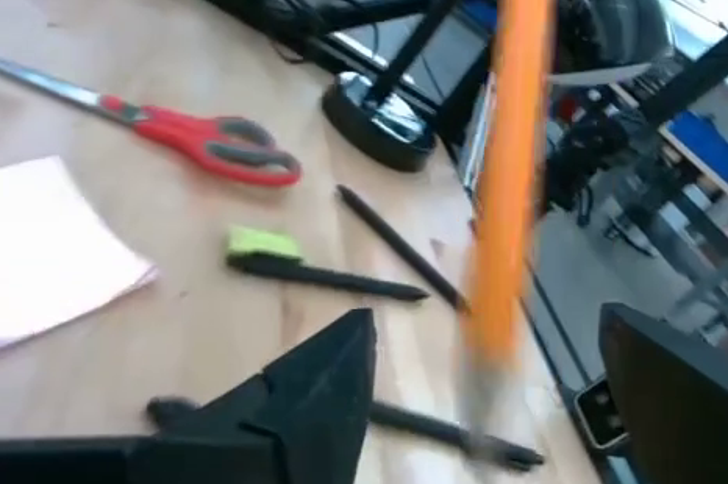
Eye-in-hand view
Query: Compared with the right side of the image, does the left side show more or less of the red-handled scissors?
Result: more
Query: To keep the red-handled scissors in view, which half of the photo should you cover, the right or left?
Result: right
